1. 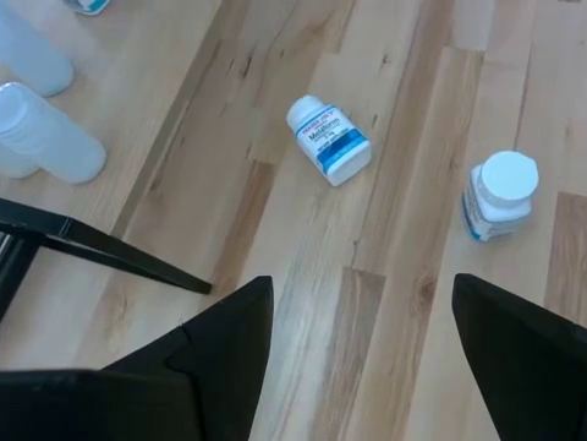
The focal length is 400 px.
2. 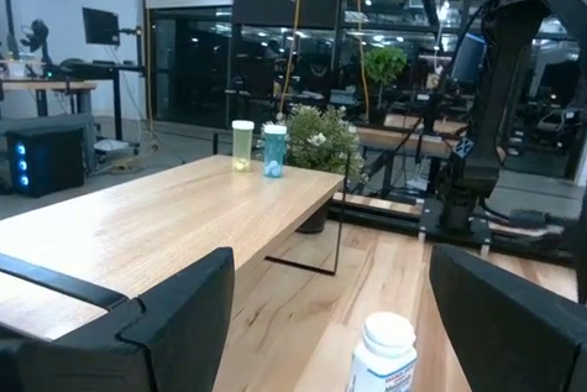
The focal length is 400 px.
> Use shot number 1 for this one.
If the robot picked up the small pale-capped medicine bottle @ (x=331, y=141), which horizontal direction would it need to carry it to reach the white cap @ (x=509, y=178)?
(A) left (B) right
B
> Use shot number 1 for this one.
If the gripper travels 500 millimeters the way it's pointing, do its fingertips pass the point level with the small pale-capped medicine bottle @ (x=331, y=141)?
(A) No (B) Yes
B
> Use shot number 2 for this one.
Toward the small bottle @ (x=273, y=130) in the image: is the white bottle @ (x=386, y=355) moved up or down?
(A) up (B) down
A
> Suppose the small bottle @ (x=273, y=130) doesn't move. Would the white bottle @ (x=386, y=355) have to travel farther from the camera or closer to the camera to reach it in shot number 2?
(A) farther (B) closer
A
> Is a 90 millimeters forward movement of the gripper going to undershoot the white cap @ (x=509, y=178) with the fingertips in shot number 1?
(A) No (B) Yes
B
